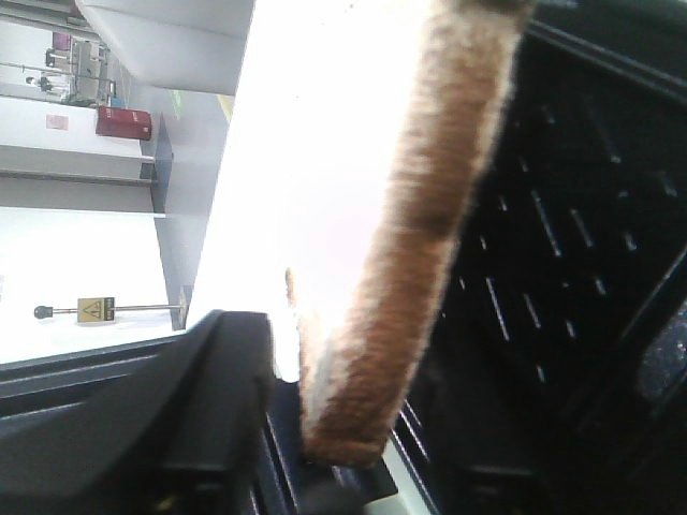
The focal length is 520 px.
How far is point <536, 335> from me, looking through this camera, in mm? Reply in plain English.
I'd estimate 125 mm.
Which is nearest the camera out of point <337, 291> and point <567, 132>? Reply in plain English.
Closer: point <337, 291>
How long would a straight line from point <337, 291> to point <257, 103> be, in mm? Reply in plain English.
Close to 424 mm.
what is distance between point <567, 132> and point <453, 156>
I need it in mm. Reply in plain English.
They're about 57 mm apart.
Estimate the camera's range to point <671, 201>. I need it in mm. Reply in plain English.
It's roughly 97 mm from the lens.
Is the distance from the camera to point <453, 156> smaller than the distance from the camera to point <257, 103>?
yes
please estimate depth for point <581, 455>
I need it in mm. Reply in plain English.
I'd estimate 77 mm.
